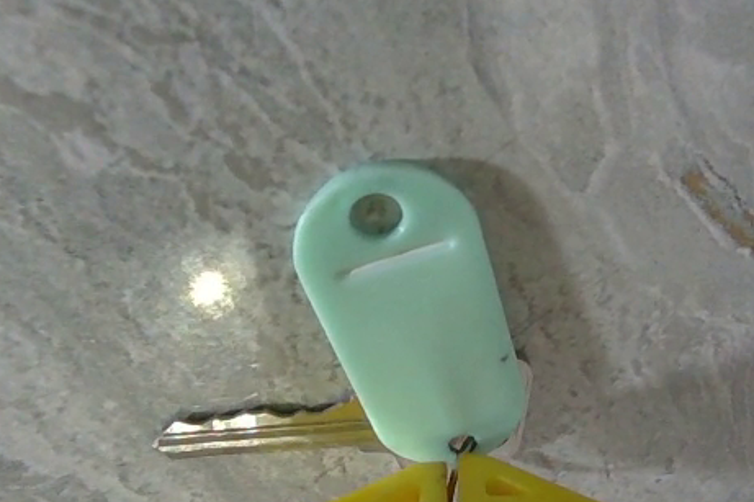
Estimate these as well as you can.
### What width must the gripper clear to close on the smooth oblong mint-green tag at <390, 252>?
22 millimeters.

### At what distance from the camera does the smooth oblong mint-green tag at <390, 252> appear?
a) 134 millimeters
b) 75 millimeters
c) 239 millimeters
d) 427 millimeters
b

